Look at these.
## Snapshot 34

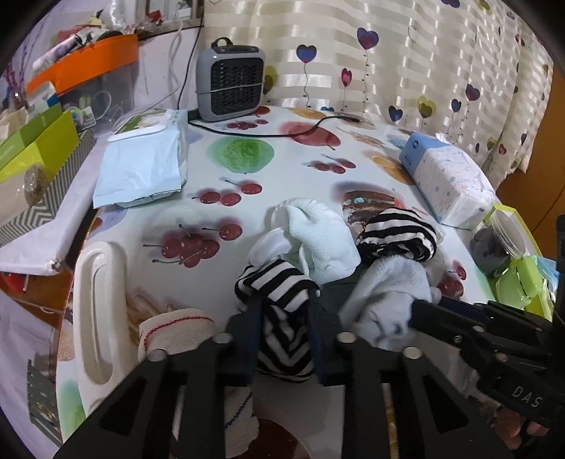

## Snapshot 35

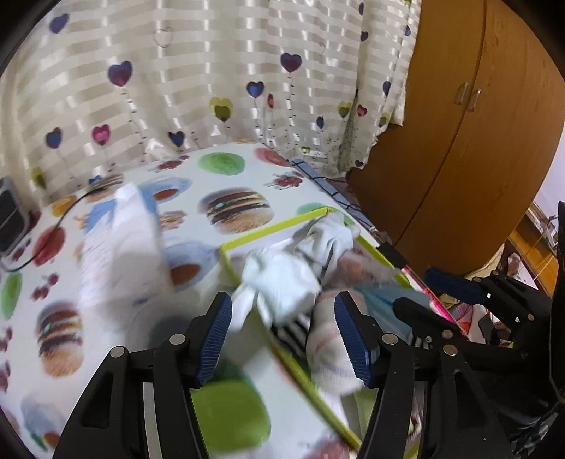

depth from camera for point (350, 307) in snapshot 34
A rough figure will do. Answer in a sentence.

The z-distance from the camera to point (350, 307) in snapshot 34 is 121 millimetres.

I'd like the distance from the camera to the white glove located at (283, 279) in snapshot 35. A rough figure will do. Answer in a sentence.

From where the picture was taken, the white glove located at (283, 279) in snapshot 35 is about 143 millimetres away.

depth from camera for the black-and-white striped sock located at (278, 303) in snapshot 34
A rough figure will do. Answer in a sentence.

The estimated depth of the black-and-white striped sock located at (278, 303) in snapshot 34 from the camera is 105 millimetres.

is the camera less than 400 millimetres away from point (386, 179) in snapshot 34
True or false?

True.

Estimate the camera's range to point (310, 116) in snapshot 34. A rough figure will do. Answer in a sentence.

The photo places point (310, 116) in snapshot 34 at a depth of 366 millimetres.

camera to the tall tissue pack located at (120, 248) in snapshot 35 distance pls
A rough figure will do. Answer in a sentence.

From the lens, the tall tissue pack located at (120, 248) in snapshot 35 is about 142 millimetres away.

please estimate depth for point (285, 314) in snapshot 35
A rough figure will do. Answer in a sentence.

The range from the camera to point (285, 314) in snapshot 35 is 145 millimetres.

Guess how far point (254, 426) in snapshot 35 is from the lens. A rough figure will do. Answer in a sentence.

The photo places point (254, 426) in snapshot 35 at a depth of 91 millimetres.

